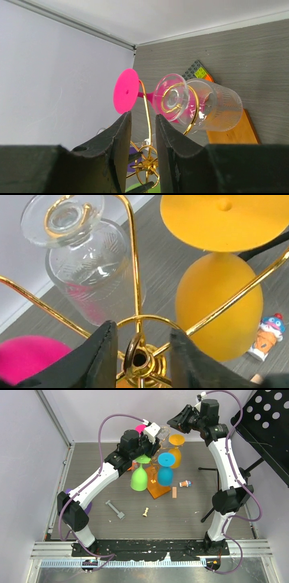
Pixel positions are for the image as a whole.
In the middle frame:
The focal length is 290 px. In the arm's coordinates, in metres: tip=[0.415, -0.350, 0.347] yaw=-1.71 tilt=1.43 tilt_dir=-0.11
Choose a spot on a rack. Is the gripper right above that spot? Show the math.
Rack: pixel (138, 359)
Where the gripper would land: (144, 336)
Gap right in the picture ≈ -0.004 m
Gap up in the picture ≈ -0.011 m
Picture right, in the arm's axes = (cos(yaw), sin(yaw)) = (cos(-1.71), sin(-1.71)) = (-0.139, -0.990)
Picture up, in the arm's axes = (-sin(yaw), cos(yaw)) = (0.990, -0.139)
Move = gap right × picture right + gap up × picture up = -0.004 × (-0.139, -0.990) + (-0.011) × (0.990, -0.139) = (-0.010, 0.005) m
Target = tip + move = (0.415, -0.350) + (-0.010, 0.005) = (0.405, -0.345) m
Distance to move = √((-0.010)² + 0.005²) = 0.011 m
Lined up (within 0.02 m)? 0.011 < 0.02, so yes
